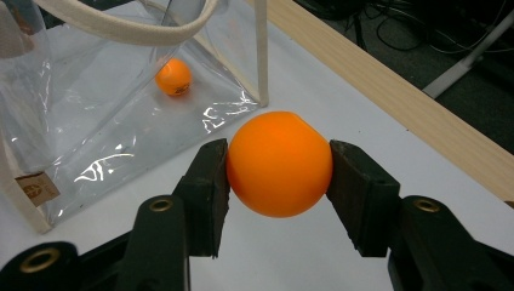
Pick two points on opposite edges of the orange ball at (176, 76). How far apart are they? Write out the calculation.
True span ≈ 3.7 cm
Edges: (163, 90), (187, 66)
Span in pixels = √((187 − 163)² + (90 − 66)²) = 34 px
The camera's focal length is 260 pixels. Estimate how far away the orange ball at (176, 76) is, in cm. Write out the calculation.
Depth = focal length × true span / span in pixels = 260 × 3.7 / 34 = 28.3 cm
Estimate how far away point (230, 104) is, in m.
0.31
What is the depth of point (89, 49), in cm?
33.8
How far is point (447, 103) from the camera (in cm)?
120.9
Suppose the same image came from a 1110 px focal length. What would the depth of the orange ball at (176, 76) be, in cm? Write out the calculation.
Depth = focal length × true span / span in pixels = 1110 × 3.7 / 34 = 120.8 cm
